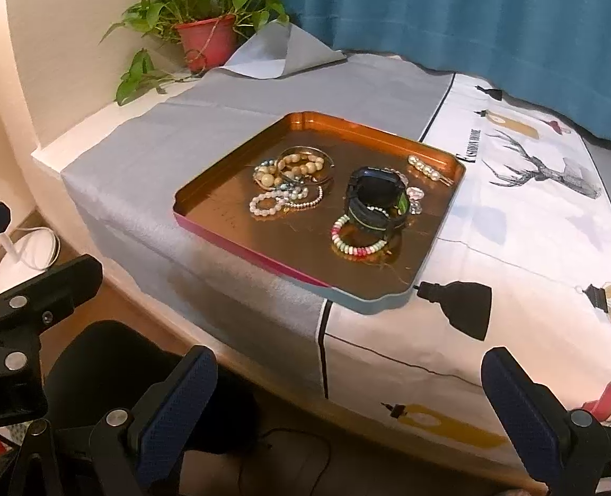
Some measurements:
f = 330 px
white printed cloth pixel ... (532, 239)
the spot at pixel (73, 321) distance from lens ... 33.5 inches
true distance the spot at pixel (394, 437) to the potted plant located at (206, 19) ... 38.1 inches
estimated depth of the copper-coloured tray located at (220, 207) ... 13.0 inches
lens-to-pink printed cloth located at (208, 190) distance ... not visible
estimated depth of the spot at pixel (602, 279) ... 9.3 inches
